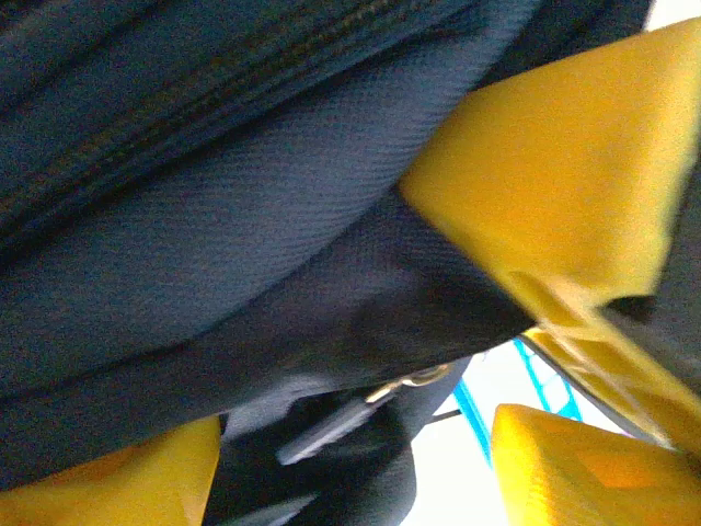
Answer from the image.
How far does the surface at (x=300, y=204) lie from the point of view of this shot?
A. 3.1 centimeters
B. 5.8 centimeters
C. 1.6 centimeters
B.
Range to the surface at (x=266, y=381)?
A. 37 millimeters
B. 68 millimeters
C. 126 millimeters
B.
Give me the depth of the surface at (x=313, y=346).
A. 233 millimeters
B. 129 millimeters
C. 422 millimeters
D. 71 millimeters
D.
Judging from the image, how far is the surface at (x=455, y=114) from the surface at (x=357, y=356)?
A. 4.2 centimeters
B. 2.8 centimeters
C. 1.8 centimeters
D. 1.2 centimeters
A.
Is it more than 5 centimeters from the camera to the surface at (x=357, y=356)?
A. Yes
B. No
A.
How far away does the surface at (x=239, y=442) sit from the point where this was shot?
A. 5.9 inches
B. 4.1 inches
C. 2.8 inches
B.
